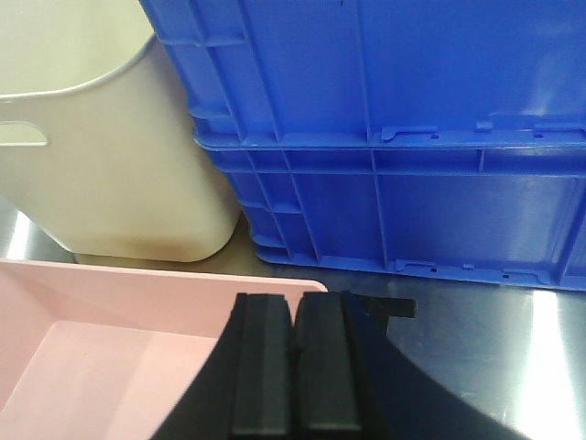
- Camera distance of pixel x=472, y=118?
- 27.8 cm
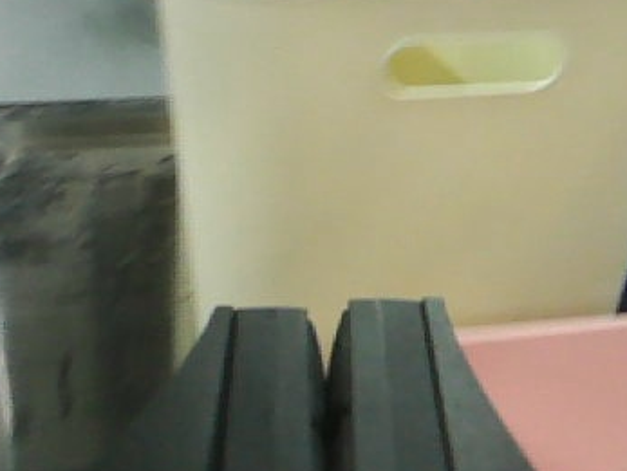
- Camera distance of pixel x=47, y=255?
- 58.5 cm
